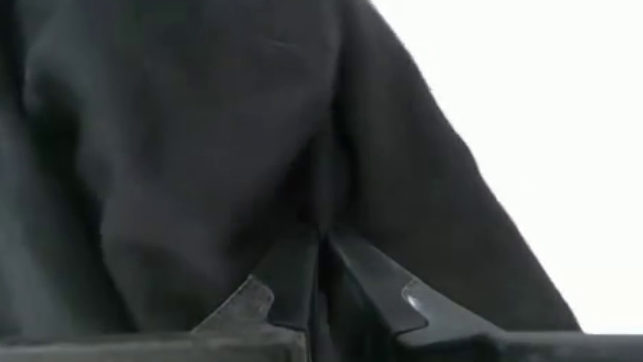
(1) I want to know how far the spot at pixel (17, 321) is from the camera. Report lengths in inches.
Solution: 4.9 in from the camera.
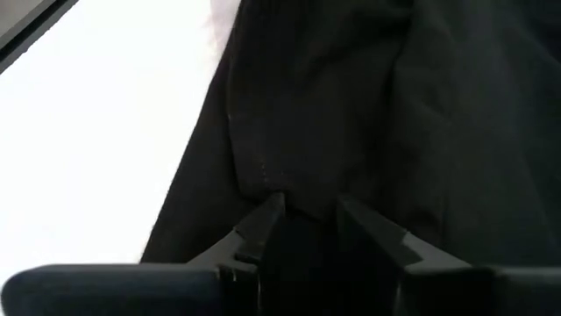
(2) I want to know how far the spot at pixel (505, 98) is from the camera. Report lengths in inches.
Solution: 5.5 in from the camera.
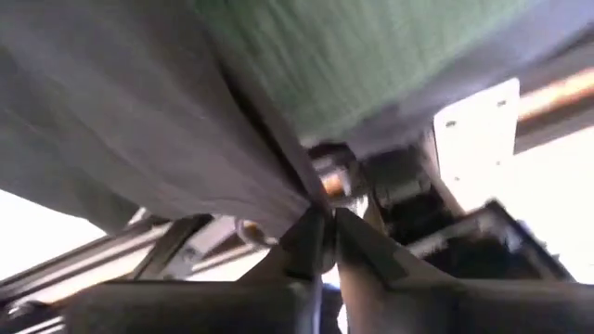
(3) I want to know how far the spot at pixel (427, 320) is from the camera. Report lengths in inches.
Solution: 1.7 in from the camera.
